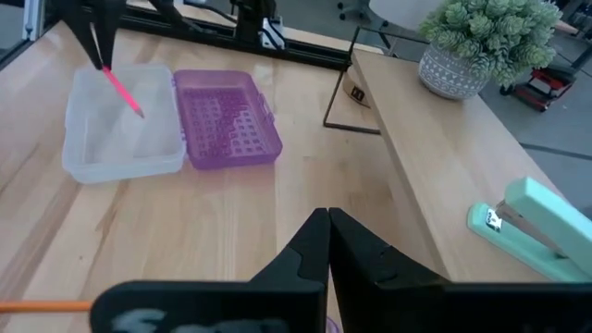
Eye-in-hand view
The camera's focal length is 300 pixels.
How far should you strafe to line up with the orange pencil @ (23, 305) in centimetres? Tell me briefly.

For the orange pencil @ (23, 305): 24.9 centimeters to the left.

What's the approach-axis offset to the orange pencil @ (23, 305) from the fingertips in centimetres? Tell me briefly.

Close to 10.3 centimeters.

